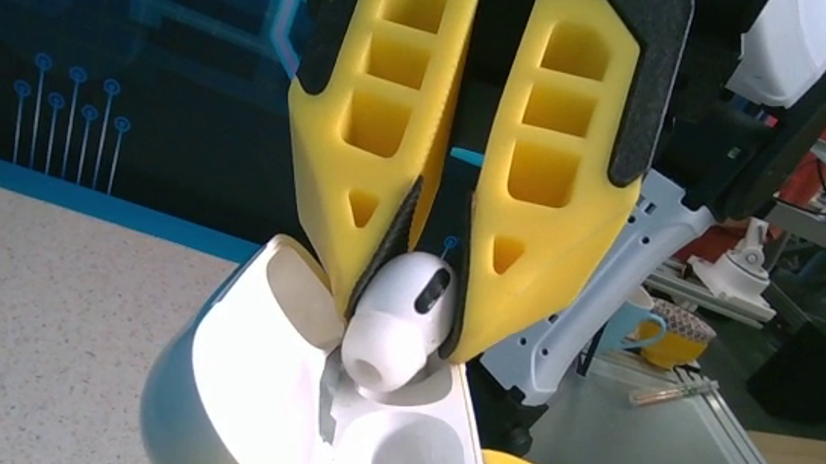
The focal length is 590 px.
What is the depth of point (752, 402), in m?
2.70
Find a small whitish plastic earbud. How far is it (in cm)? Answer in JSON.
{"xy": [400, 325], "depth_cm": 8.4}
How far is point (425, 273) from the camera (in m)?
0.09
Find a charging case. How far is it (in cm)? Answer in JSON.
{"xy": [258, 425], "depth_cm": 6.1}
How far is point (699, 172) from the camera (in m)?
0.40
